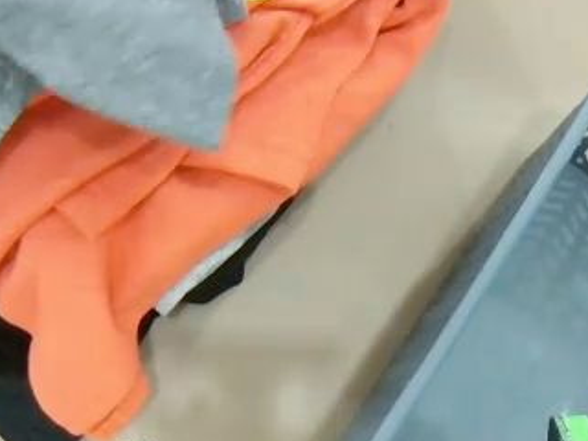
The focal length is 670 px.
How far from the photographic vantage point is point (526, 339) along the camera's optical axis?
13.21 inches

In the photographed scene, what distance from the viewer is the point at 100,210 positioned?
257mm

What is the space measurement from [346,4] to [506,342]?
0.625 feet

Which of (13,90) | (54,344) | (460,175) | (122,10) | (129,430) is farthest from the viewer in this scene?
(460,175)

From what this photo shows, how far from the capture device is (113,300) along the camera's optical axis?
264 millimetres

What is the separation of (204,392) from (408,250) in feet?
0.420

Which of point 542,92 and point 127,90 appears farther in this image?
point 542,92

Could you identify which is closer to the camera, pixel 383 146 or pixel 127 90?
pixel 127 90

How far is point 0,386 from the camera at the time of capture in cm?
30.3

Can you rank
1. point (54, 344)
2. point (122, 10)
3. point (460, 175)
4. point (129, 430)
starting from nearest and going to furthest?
1. point (122, 10)
2. point (54, 344)
3. point (129, 430)
4. point (460, 175)

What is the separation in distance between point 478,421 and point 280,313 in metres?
0.116

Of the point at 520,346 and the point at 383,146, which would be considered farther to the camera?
the point at 383,146

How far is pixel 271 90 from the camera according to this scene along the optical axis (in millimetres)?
275

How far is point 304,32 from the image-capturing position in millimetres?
269

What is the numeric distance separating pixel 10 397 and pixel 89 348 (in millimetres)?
81

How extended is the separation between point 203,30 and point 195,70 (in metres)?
0.013

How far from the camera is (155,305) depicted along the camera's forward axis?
29.0 cm

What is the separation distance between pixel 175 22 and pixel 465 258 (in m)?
0.198

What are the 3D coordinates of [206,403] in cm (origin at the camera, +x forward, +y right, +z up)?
(32.1, -4.5, -8.9)

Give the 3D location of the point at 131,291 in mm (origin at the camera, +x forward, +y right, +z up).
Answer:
(268, -67, -28)

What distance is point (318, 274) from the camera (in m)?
0.342

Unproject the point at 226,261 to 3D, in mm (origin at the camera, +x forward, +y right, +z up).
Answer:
(320, -32, -19)

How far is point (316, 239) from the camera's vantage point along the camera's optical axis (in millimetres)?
346
